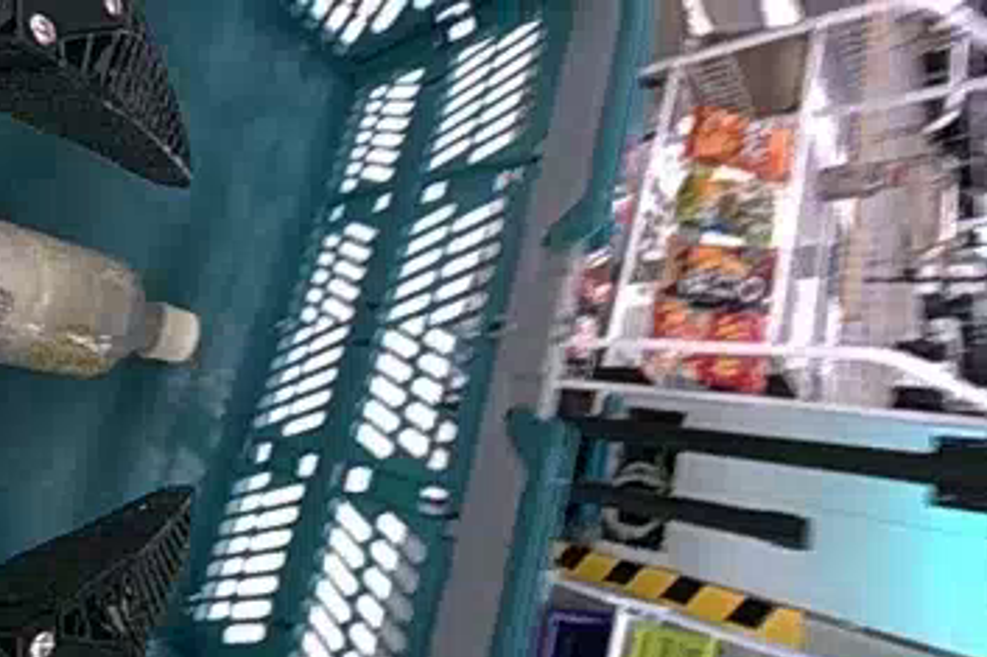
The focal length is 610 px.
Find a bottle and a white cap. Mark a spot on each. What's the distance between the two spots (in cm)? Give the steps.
Bottle: at (57, 306), depth ≈ 28.0 cm
White cap: at (174, 345), depth ≈ 35.4 cm
Offset across the image ≈ 3.1 cm
Depth offset = 35.4 - 28.0 = 7.4 cm
Straight-line distance = sqrt(offset across the image^2 + depth offset^2) = sqrt(3.1^2 + 7.4^2) = 8.0 cm
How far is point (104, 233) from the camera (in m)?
0.355
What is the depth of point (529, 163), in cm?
31.9
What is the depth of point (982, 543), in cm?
143.0
